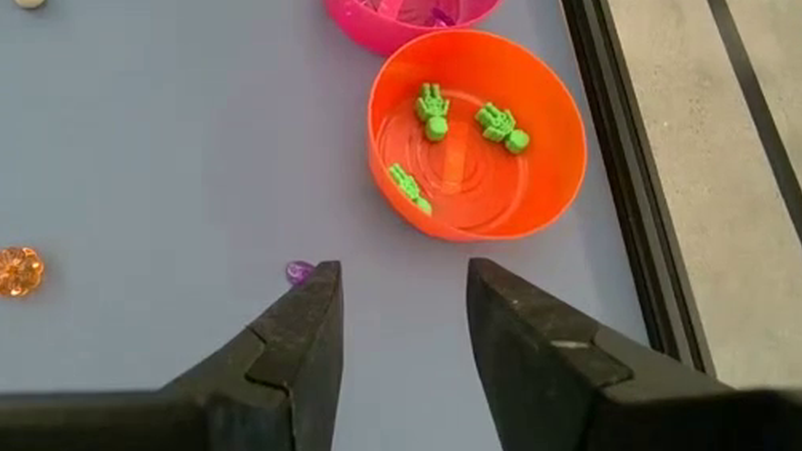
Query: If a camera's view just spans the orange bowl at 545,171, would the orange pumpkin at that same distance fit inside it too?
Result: yes
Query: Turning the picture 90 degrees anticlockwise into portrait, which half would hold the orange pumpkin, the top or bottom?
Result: bottom
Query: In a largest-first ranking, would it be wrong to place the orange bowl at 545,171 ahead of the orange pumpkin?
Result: no
